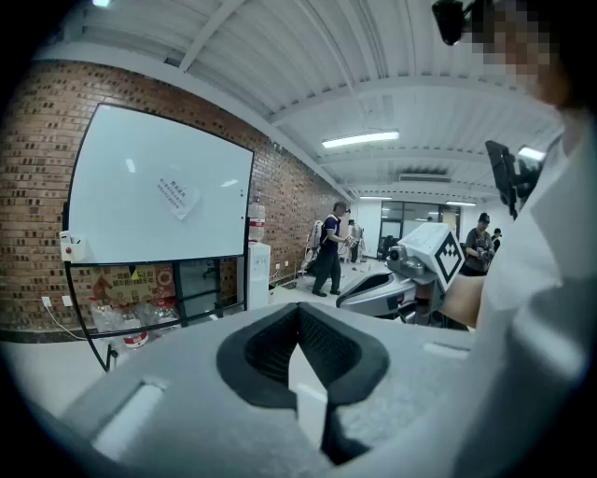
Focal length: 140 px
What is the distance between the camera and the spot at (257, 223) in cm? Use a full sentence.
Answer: From the lens, the spot at (257, 223) is about 154 centimeters away.
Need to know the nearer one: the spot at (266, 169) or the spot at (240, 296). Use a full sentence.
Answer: Between the spot at (266, 169) and the spot at (240, 296), the one closer to the camera is the spot at (240, 296).
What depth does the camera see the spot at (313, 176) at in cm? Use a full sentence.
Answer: Seen from the camera, the spot at (313, 176) lies at a depth of 305 centimeters.
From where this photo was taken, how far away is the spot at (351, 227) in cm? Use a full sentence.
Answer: The depth of the spot at (351, 227) is 439 centimeters.
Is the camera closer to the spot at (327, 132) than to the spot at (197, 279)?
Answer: nope
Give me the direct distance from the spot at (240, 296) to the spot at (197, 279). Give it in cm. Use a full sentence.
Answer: A straight line from the spot at (240, 296) to the spot at (197, 279) would be 77 centimeters long.
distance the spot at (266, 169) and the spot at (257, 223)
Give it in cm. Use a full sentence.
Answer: The spot at (266, 169) and the spot at (257, 223) sit about 94 centimeters from each other.
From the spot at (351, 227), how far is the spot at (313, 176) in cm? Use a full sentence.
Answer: From the spot at (351, 227) to the spot at (313, 176) it is 217 centimeters.
